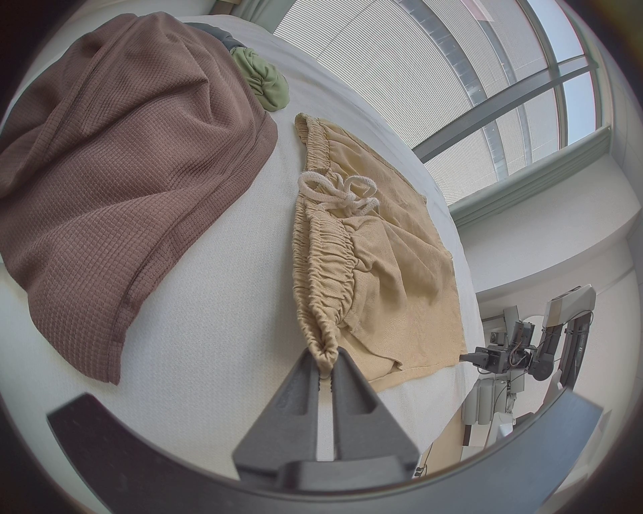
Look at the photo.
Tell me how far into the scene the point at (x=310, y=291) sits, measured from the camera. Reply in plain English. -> In camera coordinates, the point at (x=310, y=291) has a depth of 8.6 cm.
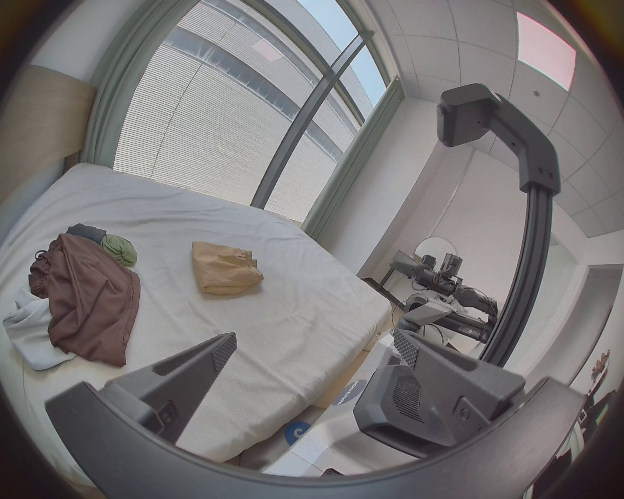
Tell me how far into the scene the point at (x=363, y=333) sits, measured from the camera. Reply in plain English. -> In camera coordinates, the point at (x=363, y=333) has a depth of 69.6 cm.
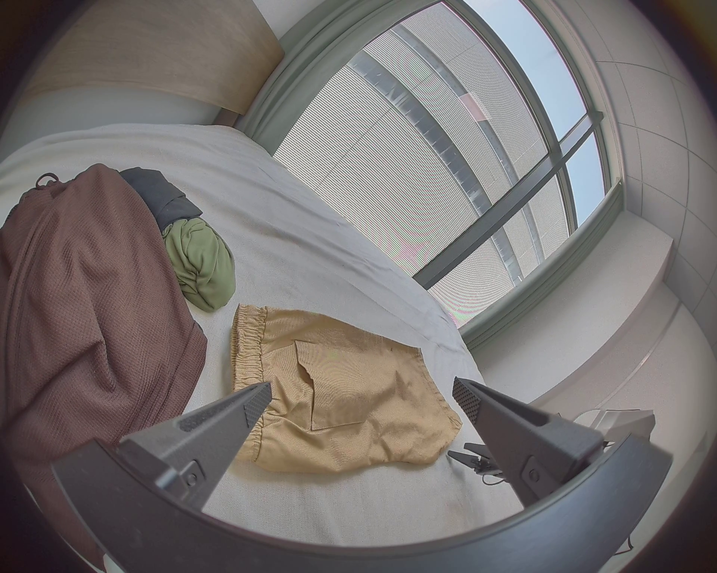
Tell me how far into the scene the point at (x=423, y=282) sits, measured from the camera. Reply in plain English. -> In camera coordinates, the point at (x=423, y=282) has a depth of 146.0 cm.
